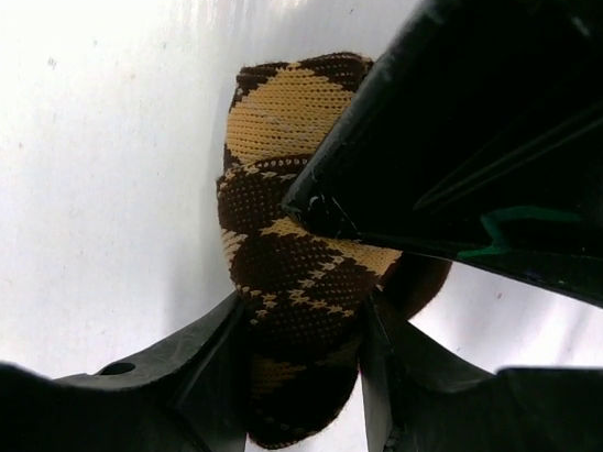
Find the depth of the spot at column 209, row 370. 8.0 centimetres
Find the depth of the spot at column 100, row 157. 13.6 centimetres
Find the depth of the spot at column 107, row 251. 14.5 centimetres
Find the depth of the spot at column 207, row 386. 7.7 centimetres
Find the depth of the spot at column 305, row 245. 10.7 centimetres
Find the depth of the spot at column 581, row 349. 20.1 centimetres
